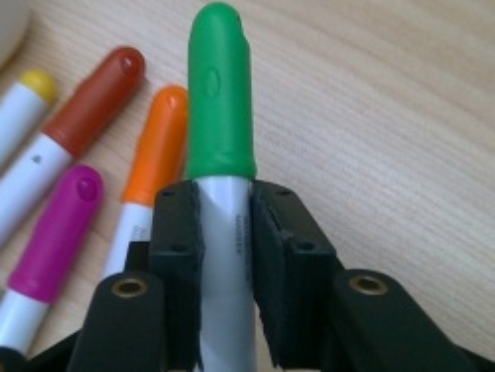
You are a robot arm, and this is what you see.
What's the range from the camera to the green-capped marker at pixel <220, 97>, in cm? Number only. 10.1
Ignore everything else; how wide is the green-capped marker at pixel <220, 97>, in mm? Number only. 15
